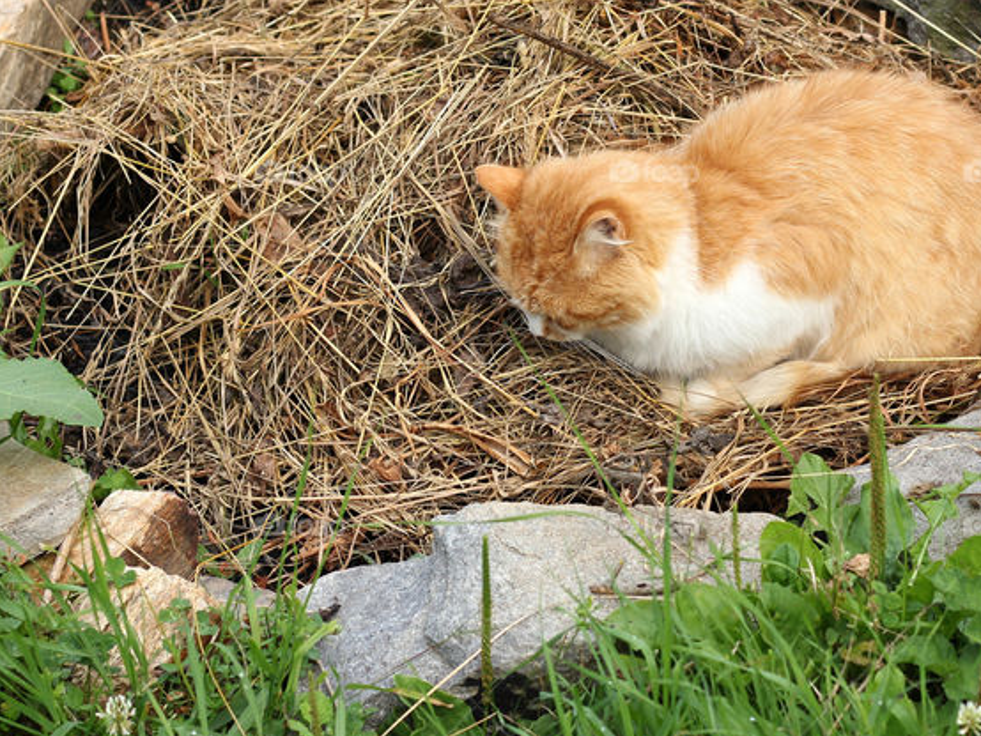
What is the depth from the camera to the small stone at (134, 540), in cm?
299.0
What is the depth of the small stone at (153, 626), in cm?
275.8
